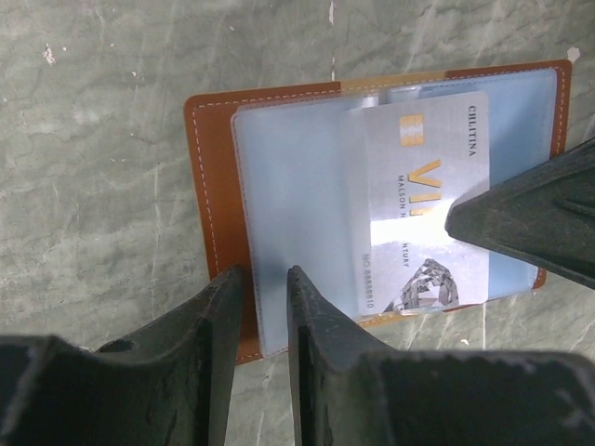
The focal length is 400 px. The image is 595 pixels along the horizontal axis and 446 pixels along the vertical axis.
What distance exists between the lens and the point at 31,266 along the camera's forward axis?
12.9 cm

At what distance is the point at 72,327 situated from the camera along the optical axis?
0.14 m

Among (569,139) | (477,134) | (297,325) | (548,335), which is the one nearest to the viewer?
(297,325)

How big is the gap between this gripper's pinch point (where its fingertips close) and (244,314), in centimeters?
2.1

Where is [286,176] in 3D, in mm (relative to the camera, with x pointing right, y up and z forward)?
(-4, 17, 146)

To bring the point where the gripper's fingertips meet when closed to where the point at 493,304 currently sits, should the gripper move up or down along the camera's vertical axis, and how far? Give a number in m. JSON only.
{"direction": "down", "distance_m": 0.022}

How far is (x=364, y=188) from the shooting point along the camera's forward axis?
0.499ft

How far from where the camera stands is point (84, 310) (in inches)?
5.43

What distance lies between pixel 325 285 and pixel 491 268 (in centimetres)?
7.5

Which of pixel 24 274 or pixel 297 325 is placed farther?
pixel 24 274

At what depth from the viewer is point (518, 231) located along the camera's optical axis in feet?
0.48

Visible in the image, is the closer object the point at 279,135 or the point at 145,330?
the point at 145,330

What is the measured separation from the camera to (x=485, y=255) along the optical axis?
0.17 metres

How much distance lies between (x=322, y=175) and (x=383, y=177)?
24mm

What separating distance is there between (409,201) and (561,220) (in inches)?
1.98

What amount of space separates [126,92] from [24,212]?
0.167 feet

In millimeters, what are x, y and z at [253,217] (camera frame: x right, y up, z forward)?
(-16, 2, 147)

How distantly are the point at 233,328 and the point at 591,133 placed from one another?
0.19 m

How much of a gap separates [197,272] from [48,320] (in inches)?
2.10

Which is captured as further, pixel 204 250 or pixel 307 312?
pixel 204 250

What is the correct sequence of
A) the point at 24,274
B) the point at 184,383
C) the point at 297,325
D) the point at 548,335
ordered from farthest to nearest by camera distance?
the point at 548,335, the point at 24,274, the point at 297,325, the point at 184,383

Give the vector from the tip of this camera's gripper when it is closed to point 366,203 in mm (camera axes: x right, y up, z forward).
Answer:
(39, 26, 5)

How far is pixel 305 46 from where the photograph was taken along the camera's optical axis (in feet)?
0.47

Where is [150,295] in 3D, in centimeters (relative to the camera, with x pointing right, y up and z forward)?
(-5.4, -2.7, 14.5)

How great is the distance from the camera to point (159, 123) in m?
0.13

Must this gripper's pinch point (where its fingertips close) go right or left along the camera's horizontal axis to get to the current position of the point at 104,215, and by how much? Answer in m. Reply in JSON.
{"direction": "left", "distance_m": 0.052}

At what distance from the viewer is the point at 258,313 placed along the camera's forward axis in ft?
0.52
